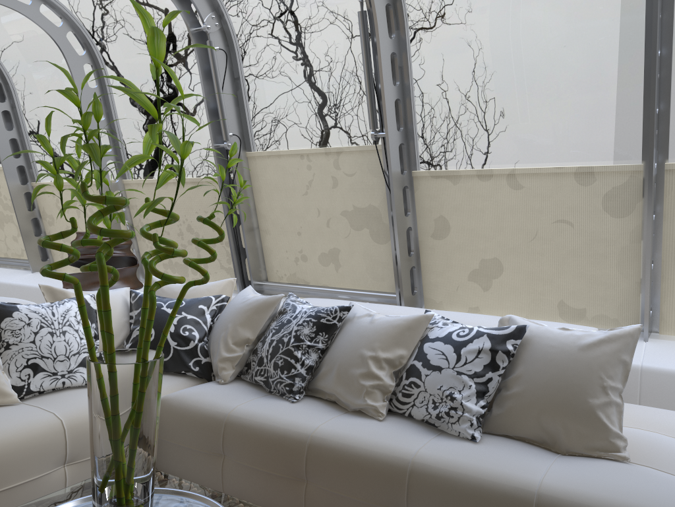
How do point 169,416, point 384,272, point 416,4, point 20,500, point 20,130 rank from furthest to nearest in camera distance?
point 20,130, point 384,272, point 416,4, point 169,416, point 20,500

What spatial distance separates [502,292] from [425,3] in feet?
6.44

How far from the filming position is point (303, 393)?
2.81m

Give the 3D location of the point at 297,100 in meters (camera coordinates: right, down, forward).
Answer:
(-0.30, -1.17, 4.46)

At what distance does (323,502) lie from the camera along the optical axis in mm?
2357

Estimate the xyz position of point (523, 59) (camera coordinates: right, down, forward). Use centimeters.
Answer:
(113, -117, 355)

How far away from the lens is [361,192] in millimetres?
4336

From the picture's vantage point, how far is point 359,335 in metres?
2.78

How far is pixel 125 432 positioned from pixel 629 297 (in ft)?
10.3

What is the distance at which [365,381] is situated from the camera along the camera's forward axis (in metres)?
2.63

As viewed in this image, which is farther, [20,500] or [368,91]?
[368,91]

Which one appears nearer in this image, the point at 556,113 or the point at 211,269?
the point at 556,113

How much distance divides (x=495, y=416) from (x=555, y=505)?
1.76 feet

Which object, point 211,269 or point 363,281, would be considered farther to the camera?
point 211,269

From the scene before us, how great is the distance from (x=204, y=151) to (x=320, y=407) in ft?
10.2

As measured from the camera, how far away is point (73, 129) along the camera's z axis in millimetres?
5953

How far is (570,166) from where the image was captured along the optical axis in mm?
3588

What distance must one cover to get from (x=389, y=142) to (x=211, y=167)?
6.34 feet

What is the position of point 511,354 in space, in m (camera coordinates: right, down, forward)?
(0.74, 0.43, 2.47)

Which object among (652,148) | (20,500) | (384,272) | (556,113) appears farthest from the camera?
(384,272)

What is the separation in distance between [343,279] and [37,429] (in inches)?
105

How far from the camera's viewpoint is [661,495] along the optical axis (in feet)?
6.18

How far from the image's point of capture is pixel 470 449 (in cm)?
223
